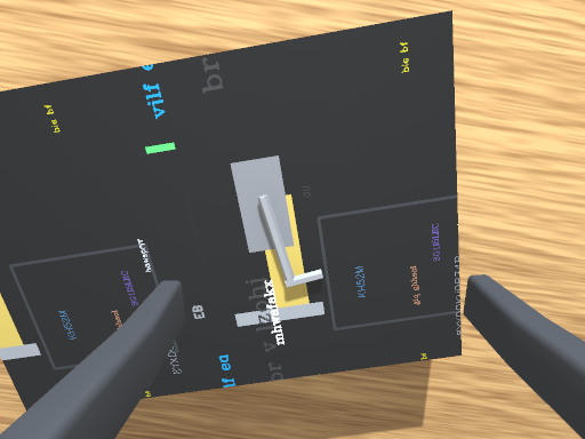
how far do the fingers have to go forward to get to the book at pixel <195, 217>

I'd say 0.058 m.

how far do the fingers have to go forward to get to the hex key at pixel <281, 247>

I'd say 0.054 m.

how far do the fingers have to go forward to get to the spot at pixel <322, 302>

I'd say 0.058 m.

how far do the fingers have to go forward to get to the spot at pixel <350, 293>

I'd say 0.058 m.

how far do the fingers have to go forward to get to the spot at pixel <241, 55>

I'd say 0.058 m.

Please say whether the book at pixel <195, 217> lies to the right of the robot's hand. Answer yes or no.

no

